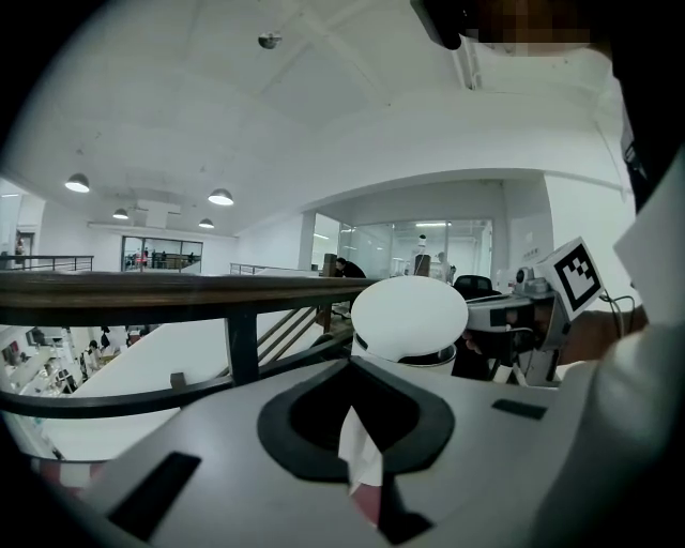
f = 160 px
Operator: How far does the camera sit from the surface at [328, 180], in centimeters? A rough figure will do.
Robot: 226
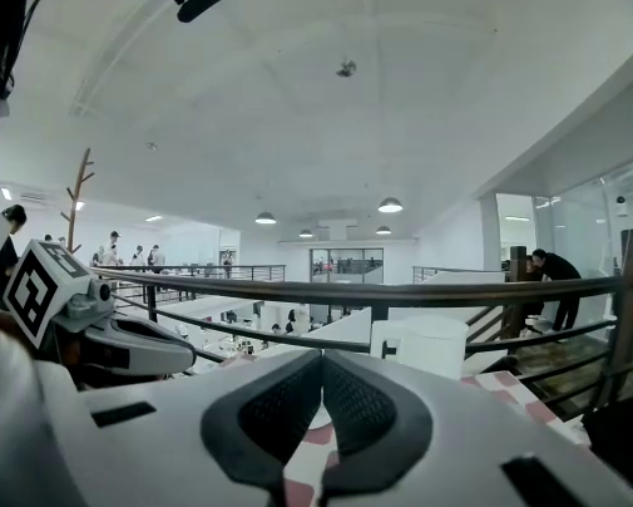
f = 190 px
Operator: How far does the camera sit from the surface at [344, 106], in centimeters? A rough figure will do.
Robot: 260
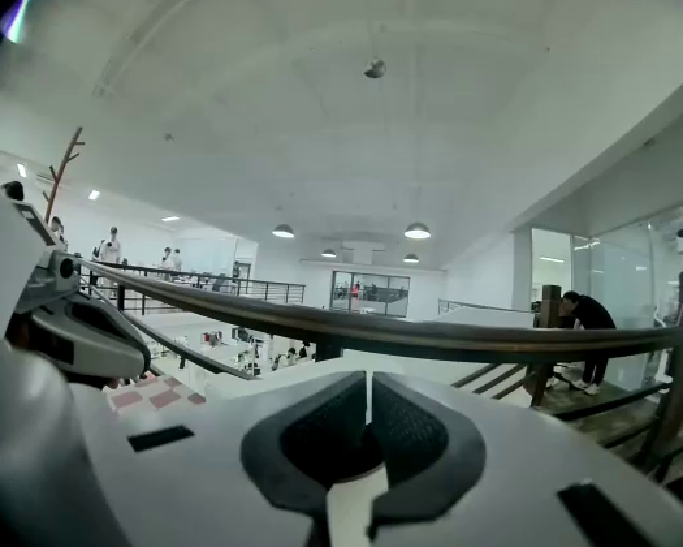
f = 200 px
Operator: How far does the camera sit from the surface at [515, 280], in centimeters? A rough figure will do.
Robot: 219
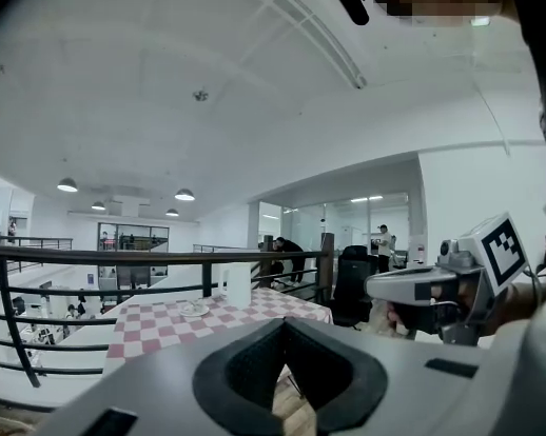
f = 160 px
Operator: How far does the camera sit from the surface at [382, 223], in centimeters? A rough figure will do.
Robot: 334
